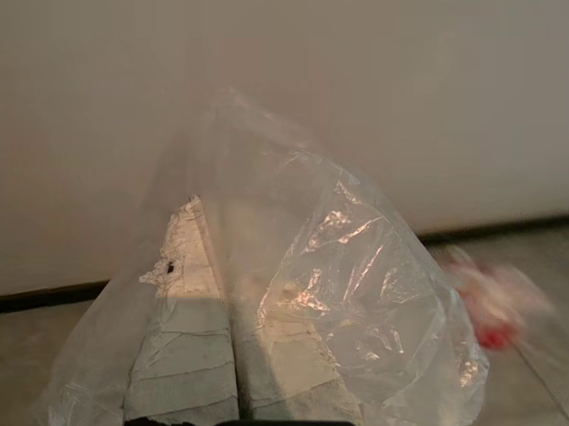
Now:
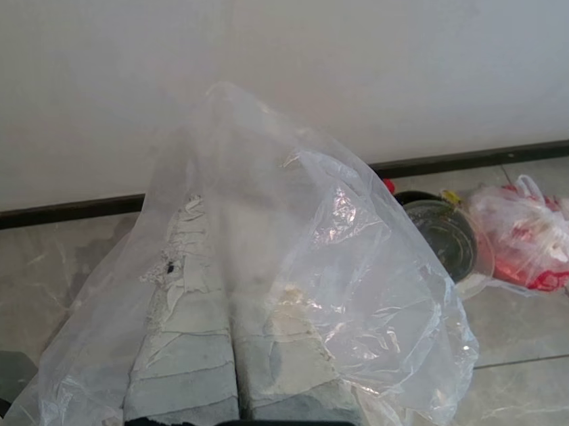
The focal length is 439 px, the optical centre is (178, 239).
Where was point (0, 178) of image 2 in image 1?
[4, 261]
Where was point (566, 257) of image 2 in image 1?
[505, 315]
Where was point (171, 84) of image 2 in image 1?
[153, 175]
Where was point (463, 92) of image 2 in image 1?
[391, 181]
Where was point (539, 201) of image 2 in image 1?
[474, 269]
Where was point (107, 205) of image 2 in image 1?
[98, 289]
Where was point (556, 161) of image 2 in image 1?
[487, 242]
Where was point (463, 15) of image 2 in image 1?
[373, 120]
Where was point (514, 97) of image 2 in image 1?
[433, 185]
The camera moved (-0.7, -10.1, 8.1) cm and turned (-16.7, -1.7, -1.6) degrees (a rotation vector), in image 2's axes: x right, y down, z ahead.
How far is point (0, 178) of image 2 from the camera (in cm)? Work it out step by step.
In image 1: (4, 261)
Lens distortion: small
Without the rotation = (4, 261) rotated by (16.7, 1.7, 1.6) degrees = (15, 127)
Shift in y = 127 - 178 = -51 px
Pixels from centre = 127 - 239 = -112 px
Depth = (focal length * move down - pixels from centre * move ahead) / shift = (439 * (-10.1) - (-112) * 8.1) / (-51) = (-4433.9 - (-907.2)) / (-51) = -3526.7 / (-51) = 69.2 cm
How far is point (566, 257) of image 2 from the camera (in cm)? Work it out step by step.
In image 1: (505, 315)
Lens distortion: too large to triangulate
Depth by eye ≈ 68.7 cm
